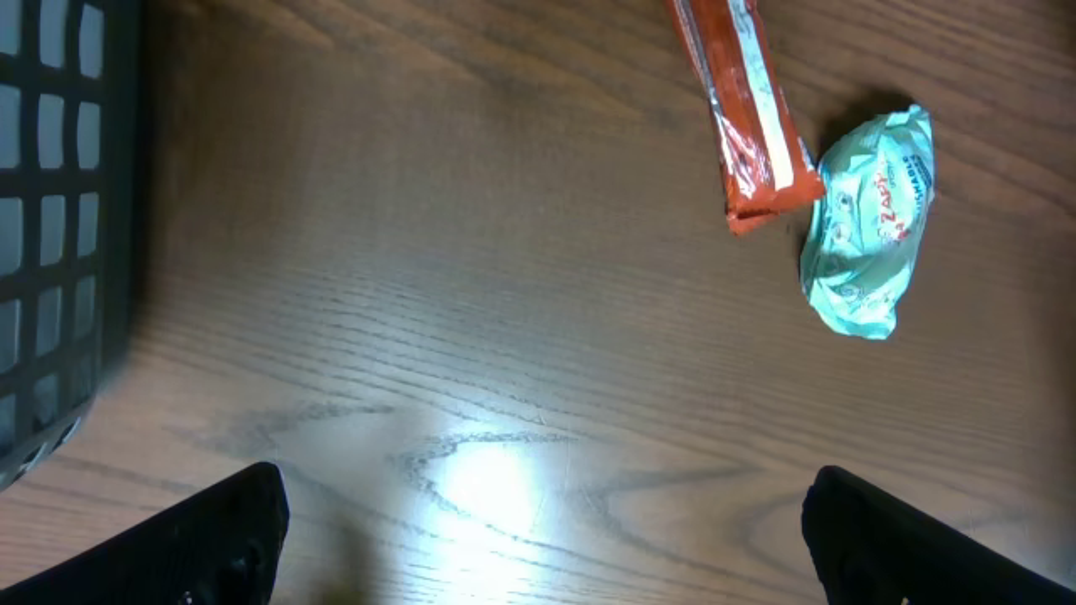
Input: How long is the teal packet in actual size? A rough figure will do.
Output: Looks like 12 cm.
